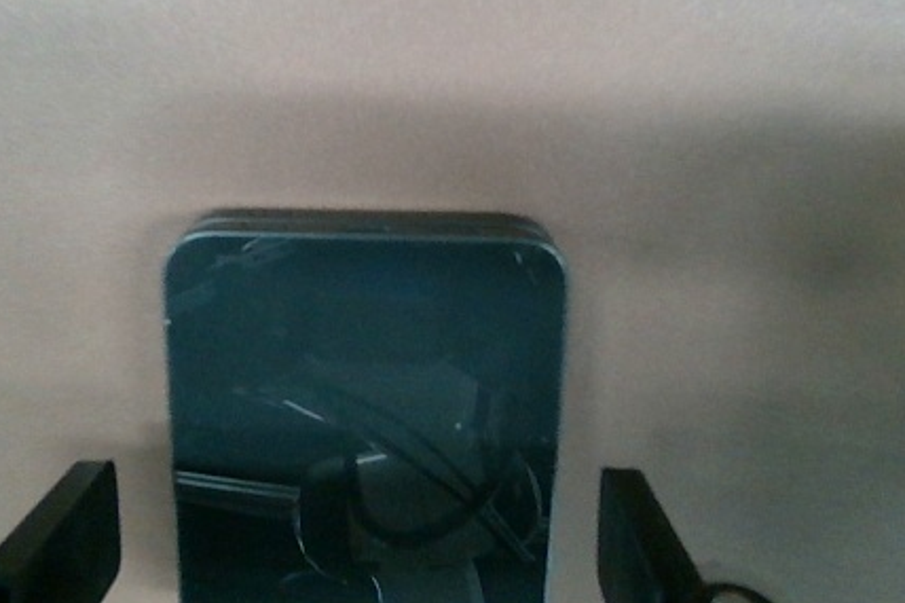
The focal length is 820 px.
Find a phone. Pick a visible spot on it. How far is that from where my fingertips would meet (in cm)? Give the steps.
Where the fingertips would meet: pixel (365, 487), depth ~ 16.4 cm
Phone: pixel (362, 422), depth ~ 15.1 cm
Forward = object depth - fingertip depth = 15.1 - 16.4 = -1.3 cm
Right of the fingertips ~ 0.0 cm
Down from the fingertips ~ -1.7 cm
Distance = sqrt(forward**2 + right**2 + down**2) = sqrt((-1.3)**2 + 0.0**2 + (-1.7)**2) = 2.1 cm
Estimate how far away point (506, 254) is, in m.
0.145
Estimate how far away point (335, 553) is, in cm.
15.6
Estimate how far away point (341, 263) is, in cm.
14.5
